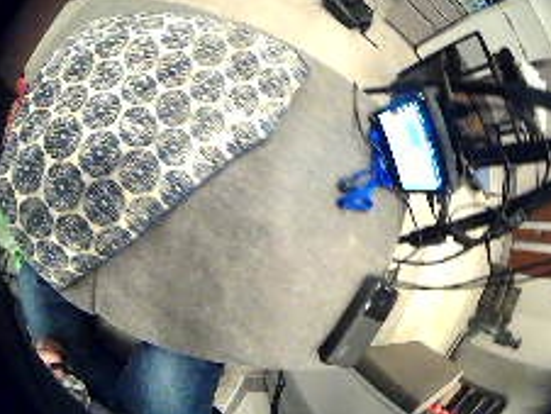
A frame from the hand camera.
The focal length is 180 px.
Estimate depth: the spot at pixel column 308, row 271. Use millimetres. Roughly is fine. about 217 mm
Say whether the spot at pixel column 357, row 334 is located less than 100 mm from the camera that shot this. nope
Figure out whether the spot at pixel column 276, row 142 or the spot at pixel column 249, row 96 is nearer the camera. the spot at pixel column 249, row 96
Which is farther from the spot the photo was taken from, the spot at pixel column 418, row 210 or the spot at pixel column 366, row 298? the spot at pixel column 418, row 210
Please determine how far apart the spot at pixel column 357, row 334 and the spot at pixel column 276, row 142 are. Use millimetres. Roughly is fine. about 278 mm
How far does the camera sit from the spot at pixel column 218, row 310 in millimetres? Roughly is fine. about 190 mm
